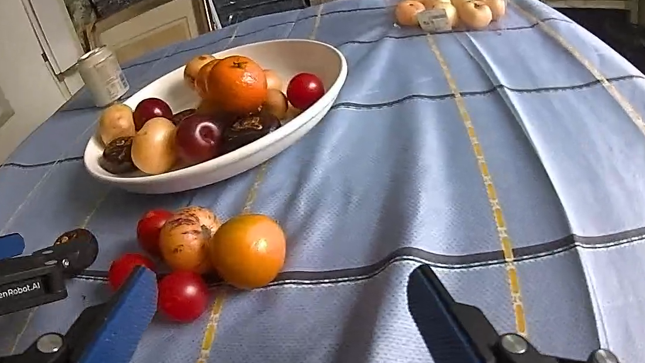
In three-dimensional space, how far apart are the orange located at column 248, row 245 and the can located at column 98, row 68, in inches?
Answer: I'd say 18.0 inches.
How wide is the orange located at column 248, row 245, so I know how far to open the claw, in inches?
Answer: Approximately 1.5 inches.
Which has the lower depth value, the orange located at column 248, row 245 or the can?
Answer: The orange is nearer the lens.
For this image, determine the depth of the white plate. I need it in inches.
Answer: Estimated at 15.0 inches.
